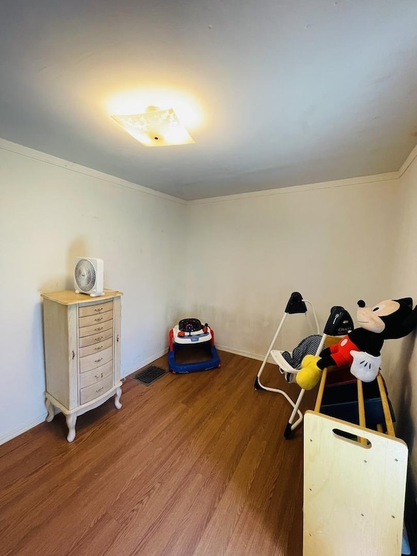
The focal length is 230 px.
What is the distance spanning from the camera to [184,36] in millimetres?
823

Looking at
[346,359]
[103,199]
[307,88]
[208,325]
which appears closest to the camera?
[307,88]

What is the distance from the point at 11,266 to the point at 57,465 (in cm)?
146

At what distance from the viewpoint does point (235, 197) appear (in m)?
3.07

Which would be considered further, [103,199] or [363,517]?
[103,199]

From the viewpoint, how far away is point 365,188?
7.62 ft

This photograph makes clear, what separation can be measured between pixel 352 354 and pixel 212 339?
188 cm

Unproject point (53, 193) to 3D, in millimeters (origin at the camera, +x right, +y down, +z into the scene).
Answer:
(-1317, -712, 1920)

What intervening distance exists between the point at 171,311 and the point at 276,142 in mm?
2509

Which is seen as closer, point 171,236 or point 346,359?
point 346,359

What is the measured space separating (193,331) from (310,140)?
2295 mm

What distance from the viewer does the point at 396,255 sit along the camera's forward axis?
2.07 m

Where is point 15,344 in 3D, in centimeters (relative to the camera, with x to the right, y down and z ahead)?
(-151, 52, 178)

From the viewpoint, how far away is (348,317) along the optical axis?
158 centimetres

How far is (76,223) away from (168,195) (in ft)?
4.43

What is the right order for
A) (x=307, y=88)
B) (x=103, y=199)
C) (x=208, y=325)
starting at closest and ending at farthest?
(x=307, y=88)
(x=103, y=199)
(x=208, y=325)

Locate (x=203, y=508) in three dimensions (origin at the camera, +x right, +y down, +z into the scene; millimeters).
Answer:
(-28, 1339, 1315)

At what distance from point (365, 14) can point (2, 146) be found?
216 cm

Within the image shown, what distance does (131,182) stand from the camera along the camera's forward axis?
2564mm

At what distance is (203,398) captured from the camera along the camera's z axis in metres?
2.30

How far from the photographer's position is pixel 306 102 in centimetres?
117

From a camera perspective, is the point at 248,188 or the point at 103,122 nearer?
the point at 103,122

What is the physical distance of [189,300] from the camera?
3.63 m
